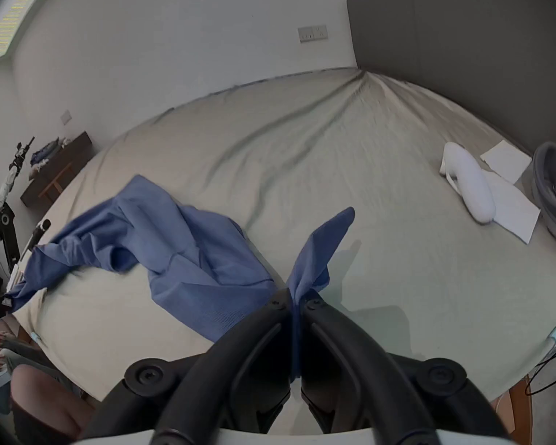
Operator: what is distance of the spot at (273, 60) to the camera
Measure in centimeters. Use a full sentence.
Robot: The z-distance from the camera to the spot at (273, 60) is 102.0 centimeters.
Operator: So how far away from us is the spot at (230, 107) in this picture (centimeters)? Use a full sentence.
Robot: The depth of the spot at (230, 107) is 73.6 centimeters.
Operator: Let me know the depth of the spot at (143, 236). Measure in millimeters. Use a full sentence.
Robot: The spot at (143, 236) appears at a camera distance of 238 millimeters.
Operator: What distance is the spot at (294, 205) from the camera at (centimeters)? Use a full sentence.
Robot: From the viewpoint of this photo, the spot at (294, 205) is 26.2 centimeters away.
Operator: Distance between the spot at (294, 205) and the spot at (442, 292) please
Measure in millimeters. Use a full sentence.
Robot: The actual distance between the spot at (294, 205) and the spot at (442, 292) is close to 196 millimeters.
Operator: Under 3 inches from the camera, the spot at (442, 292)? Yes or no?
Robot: No
